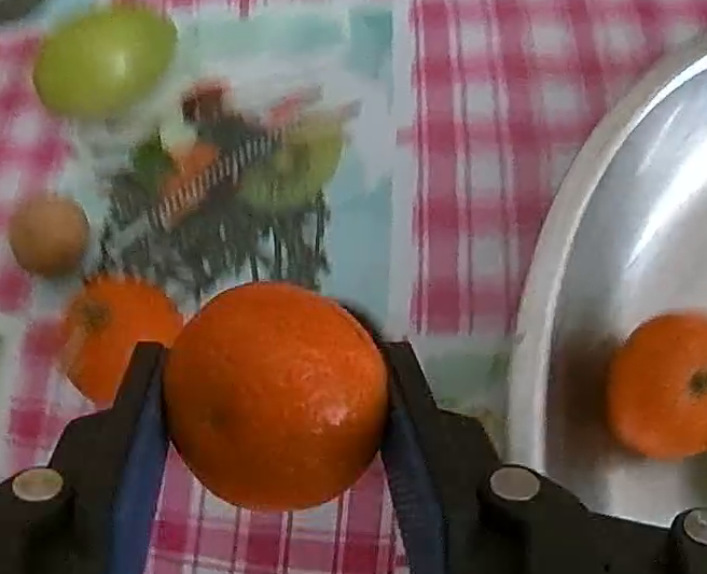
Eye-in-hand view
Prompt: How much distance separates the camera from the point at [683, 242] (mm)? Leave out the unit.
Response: 180

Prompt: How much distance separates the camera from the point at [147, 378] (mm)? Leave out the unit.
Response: 104

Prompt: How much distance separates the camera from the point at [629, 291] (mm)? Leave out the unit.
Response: 177

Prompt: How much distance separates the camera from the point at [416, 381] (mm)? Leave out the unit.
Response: 108

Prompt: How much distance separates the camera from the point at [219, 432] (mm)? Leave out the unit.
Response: 102

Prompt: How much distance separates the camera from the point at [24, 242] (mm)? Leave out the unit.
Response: 189

